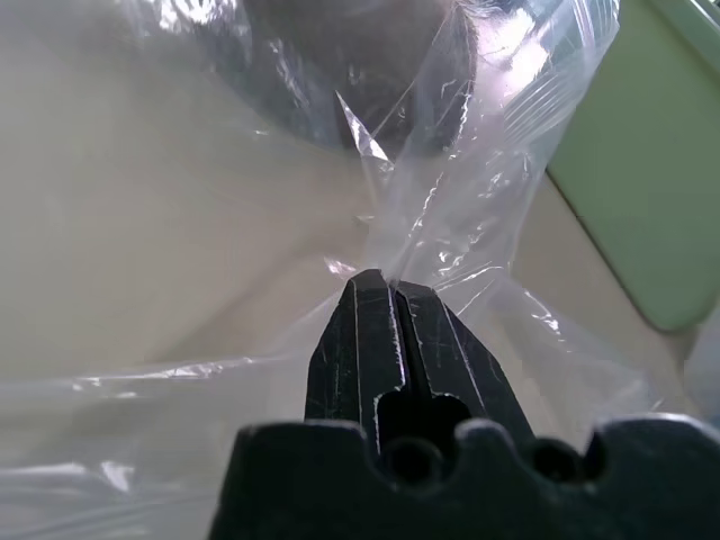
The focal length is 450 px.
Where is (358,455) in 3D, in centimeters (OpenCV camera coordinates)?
(0.0, 2.3, 5.6)

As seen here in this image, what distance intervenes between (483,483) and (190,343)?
4.31 inches

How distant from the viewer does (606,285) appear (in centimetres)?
27.4

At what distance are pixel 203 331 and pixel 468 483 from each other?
109 millimetres

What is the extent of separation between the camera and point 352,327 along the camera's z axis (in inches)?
3.01

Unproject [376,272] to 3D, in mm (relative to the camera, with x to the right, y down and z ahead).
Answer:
(4, 1, 99)

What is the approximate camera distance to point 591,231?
0.935 feet

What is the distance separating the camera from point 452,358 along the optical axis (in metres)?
0.070

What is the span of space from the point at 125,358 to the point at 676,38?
29.5 cm

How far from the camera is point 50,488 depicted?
0.124 m

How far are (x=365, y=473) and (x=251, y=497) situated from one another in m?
0.013

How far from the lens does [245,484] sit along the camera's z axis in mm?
52

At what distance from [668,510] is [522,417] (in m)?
0.019

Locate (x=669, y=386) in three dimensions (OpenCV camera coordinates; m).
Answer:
(0.171, 0.064, 0.242)

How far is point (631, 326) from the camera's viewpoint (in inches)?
10.17

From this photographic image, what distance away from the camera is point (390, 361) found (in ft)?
0.225

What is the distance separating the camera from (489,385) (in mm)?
67
